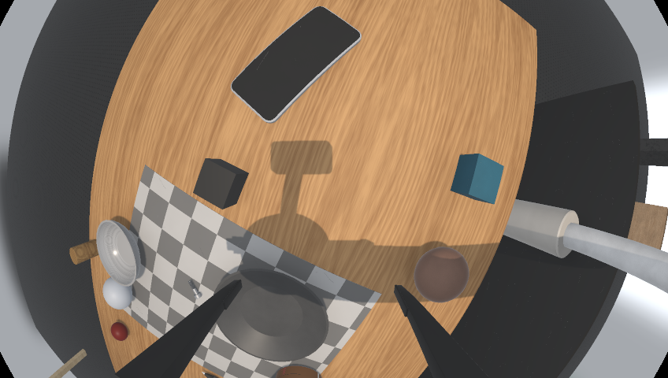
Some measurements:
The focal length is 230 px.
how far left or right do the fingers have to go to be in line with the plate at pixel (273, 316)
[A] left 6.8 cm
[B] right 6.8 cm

[A] left 6.8 cm

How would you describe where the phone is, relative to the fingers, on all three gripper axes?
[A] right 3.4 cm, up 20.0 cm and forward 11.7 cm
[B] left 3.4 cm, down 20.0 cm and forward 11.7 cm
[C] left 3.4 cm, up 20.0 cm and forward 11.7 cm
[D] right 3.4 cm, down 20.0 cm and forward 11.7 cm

[C] left 3.4 cm, up 20.0 cm and forward 11.7 cm

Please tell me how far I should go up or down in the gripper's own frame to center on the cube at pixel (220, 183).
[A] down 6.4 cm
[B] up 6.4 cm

[B] up 6.4 cm

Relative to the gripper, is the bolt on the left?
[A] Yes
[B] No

[A] Yes

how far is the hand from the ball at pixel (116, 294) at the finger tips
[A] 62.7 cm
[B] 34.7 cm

[B] 34.7 cm

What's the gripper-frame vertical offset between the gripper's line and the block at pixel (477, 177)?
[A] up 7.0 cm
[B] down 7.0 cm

[A] up 7.0 cm

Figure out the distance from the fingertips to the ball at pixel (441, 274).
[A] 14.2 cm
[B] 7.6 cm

[A] 14.2 cm

